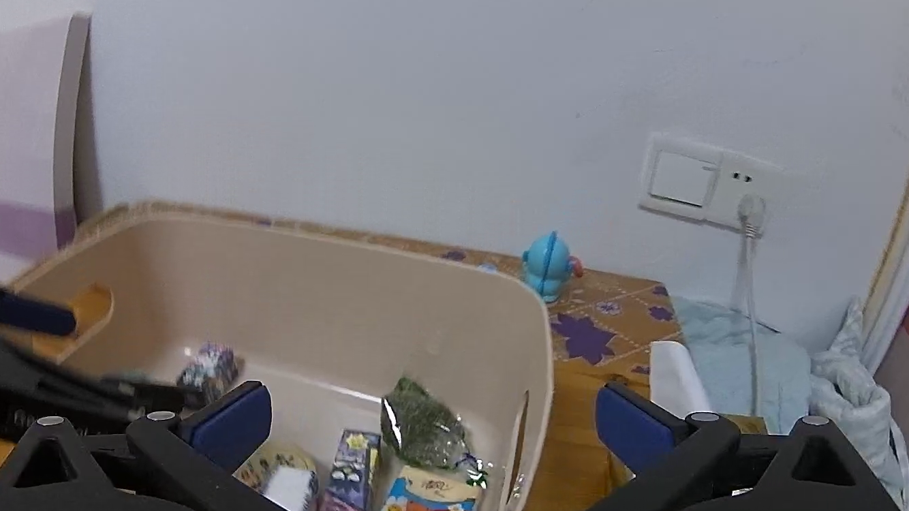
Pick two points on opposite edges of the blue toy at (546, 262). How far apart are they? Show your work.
True size ≈ 5.2 cm
Opposite edges: (530, 246), (565, 281)
Apparent size = √((565 − 530)² + (281 − 246)²) = 49 px
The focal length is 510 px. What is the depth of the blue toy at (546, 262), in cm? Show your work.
Distance from the camera = focal length × true size ÷ apparent size = 510 × 5.2 ÷ 49 = 54.1 cm
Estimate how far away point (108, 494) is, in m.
0.056
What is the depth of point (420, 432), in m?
0.307
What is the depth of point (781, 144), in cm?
49.2
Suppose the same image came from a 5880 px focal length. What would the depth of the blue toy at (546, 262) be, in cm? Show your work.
Distance from the camera = focal length × true size ÷ apparent size = 5880 × 5.2 ÷ 49 = 624.0 cm
